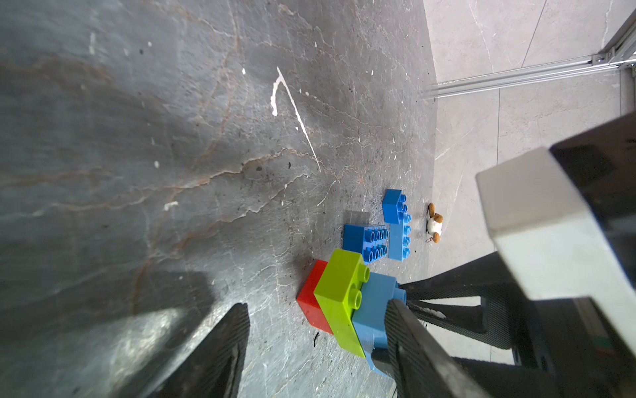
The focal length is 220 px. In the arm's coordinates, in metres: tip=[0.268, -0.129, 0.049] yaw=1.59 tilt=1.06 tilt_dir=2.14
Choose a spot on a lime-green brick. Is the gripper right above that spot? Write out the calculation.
Lime-green brick: at (338, 296)
Spot straight below the gripper: (255, 293)
Offset right in the picture ≈ 0.030 m
Offset up in the picture ≈ -0.004 m
Picture right, in the arm's axes = (cos(yaw), sin(yaw)) = (cos(1.59), sin(1.59)) = (-0.019, 1.000)
Picture up, in the arm's axes = (-sin(yaw), cos(yaw)) = (-1.000, -0.019)
Move = offset right × picture right + offset up × picture up = 0.030 × (-0.019, 1.000) + (-0.004) × (-1.000, -0.019) = (0.003, 0.030) m
Goal = tip + move = (0.268, -0.129) + (0.003, 0.030) = (0.271, -0.099) m
Distance to move = √(0.003² + 0.030²) = 0.030 m
Lined up (within 0.02 m)? 0.030 ≥ 0.02, so no
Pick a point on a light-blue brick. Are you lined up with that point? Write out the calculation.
Light-blue brick: at (373, 310)
Spot straight below the gripper: (255, 293)
Offset right in the picture ≈ 0.044 m
Offset up in the picture ≈ -0.014 m
Picture right, in the arm's axes = (cos(yaw), sin(yaw)) = (cos(1.59), sin(1.59)) = (-0.019, 1.000)
Picture up, in the arm's axes = (-sin(yaw), cos(yaw)) = (-1.000, -0.019)
Move = offset right × picture right + offset up × picture up = 0.044 × (-0.019, 1.000) + (-0.014) × (-1.000, -0.019) = (0.013, 0.044) m
Goal = tip + move = (0.268, -0.129) + (0.013, 0.044) = (0.281, -0.085) m
Distance to move = √(0.013² + 0.044²) = 0.046 m
Lined up (within 0.02 m)? 0.046 ≥ 0.02, so no
